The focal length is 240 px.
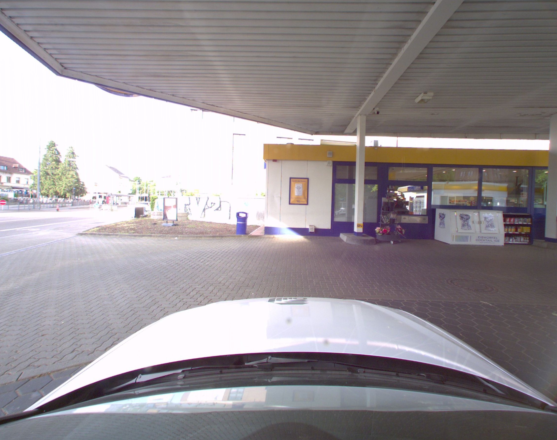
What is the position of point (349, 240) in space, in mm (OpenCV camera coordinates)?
(2420, 672, 8047)

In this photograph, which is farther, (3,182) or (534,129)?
(3,182)

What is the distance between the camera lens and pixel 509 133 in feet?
33.1

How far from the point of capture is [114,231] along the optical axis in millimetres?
11374

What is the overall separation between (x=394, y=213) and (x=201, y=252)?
22.9ft

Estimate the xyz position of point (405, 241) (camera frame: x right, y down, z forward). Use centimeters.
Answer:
(463, 74, 860)

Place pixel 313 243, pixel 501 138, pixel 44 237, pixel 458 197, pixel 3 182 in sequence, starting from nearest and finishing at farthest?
pixel 313 243
pixel 501 138
pixel 44 237
pixel 458 197
pixel 3 182

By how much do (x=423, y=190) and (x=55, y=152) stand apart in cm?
8846

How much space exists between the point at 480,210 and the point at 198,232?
10.8m

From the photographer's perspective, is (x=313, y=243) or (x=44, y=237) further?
(x=44, y=237)

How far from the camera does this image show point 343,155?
8987 millimetres

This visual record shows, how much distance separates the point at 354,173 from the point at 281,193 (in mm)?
2928

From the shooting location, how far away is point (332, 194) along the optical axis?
363 inches

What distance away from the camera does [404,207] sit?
11609mm

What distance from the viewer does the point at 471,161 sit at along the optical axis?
8722 millimetres

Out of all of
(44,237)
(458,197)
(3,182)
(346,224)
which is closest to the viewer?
(346,224)

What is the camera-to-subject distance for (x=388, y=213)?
840cm

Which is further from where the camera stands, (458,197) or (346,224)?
(458,197)

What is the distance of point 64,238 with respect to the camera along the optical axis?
10513 millimetres

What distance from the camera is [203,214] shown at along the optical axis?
58.4ft

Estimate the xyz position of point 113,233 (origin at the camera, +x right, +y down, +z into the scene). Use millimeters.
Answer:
(-7440, 568, 11060)

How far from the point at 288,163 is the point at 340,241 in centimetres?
355

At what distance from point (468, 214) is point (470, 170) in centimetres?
326
